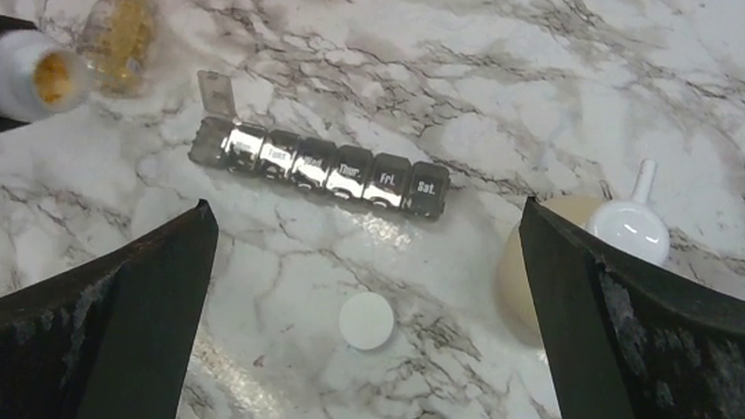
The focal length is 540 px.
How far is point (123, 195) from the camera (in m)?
0.43
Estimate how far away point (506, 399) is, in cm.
35.3
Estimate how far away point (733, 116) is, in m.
0.40
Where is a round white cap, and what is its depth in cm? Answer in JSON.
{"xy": [367, 315], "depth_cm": 37.5}
